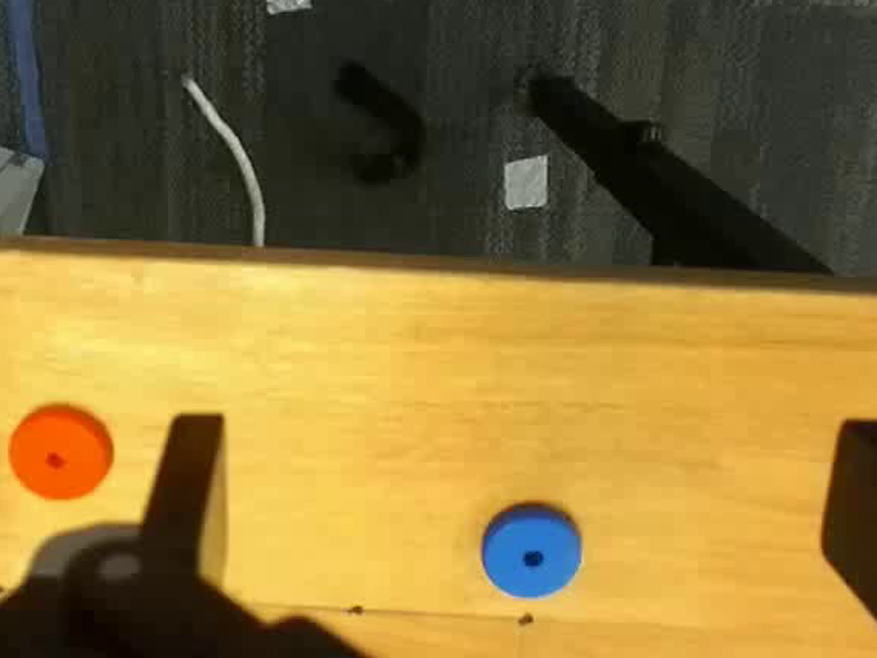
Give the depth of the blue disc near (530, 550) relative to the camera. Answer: Roughly 16.9 inches.
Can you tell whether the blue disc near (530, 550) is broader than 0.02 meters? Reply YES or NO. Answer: YES.
